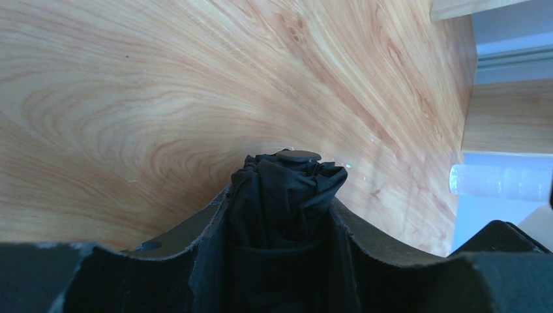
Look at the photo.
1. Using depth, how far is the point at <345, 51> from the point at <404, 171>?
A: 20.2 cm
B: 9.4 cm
A
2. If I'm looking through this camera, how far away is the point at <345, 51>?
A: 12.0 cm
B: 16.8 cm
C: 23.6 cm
C
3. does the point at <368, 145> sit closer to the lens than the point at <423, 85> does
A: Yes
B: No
A
